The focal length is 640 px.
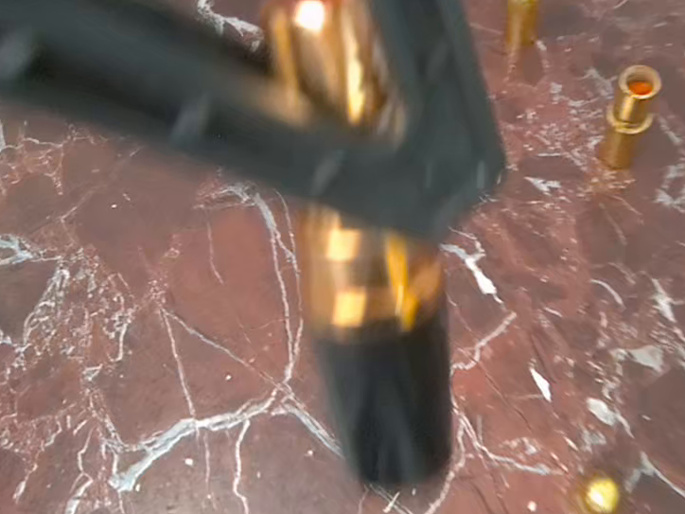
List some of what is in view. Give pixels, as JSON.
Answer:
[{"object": "lipstick", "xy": [383, 358]}]

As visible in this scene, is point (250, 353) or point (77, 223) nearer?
point (250, 353)

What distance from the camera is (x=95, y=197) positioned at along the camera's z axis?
0.37 metres

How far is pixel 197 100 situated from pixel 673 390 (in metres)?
0.27

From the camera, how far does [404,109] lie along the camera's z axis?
0.07 meters

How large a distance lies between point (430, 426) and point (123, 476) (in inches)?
9.71

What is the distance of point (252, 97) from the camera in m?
0.07

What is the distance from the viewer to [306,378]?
12.03 inches

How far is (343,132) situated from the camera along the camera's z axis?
7.1cm

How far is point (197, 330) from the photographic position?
32.6 cm

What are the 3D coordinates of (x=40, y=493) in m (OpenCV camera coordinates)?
(-0.128, 0.095, 0.316)

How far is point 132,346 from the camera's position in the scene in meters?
0.33

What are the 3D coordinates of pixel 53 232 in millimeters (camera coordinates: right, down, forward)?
(-146, -14, 364)

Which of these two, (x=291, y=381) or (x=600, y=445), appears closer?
(x=600, y=445)

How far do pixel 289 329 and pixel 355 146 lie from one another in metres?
0.25

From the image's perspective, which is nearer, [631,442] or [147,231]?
[631,442]

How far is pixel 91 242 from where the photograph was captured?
356 millimetres

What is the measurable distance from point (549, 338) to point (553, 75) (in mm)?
138
